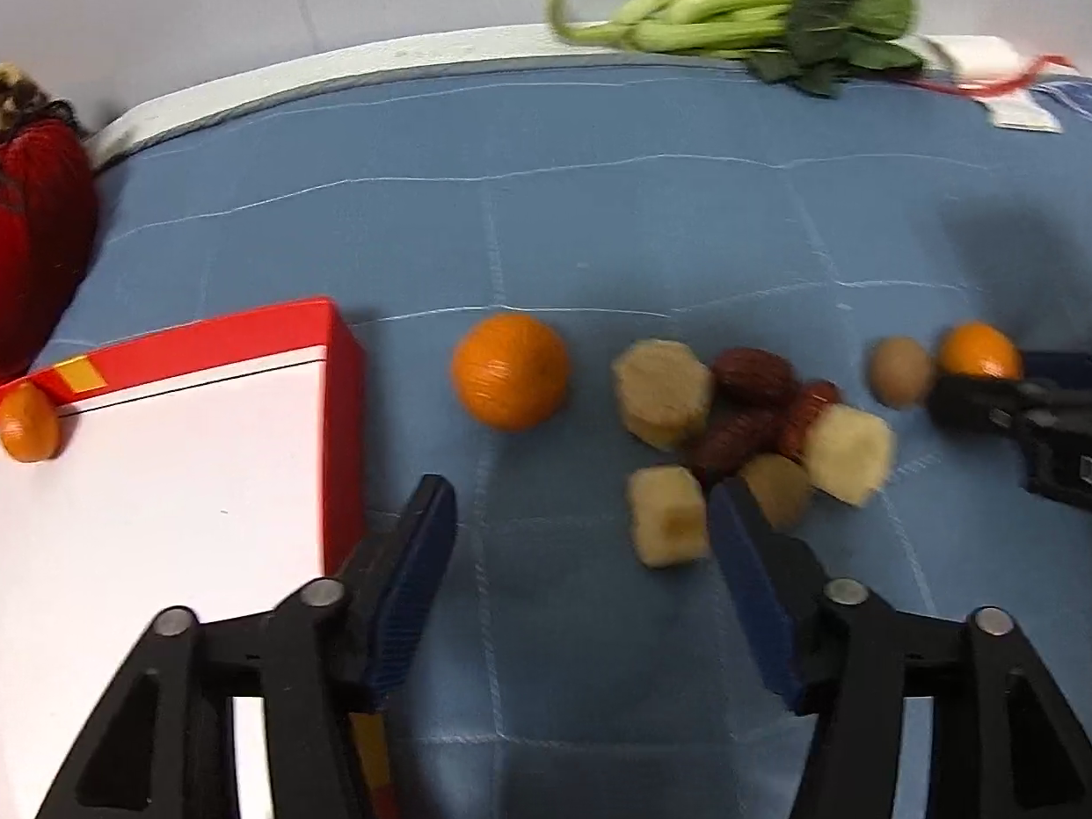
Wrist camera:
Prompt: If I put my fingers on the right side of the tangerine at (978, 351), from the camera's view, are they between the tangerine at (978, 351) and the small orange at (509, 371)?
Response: no

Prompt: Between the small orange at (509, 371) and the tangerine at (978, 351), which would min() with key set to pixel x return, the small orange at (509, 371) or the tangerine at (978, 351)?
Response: the small orange

